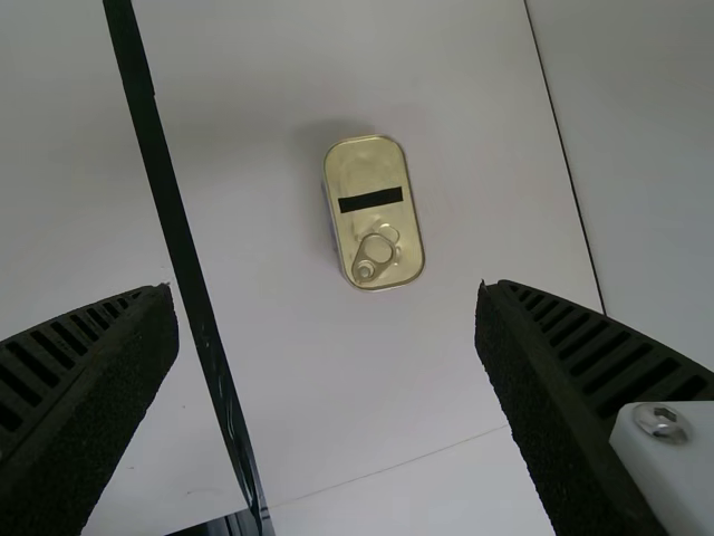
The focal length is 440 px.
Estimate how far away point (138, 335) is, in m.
0.094
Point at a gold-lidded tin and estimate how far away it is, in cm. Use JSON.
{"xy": [368, 189], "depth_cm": 28.8}
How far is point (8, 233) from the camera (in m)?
0.296
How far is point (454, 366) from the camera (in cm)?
34.1
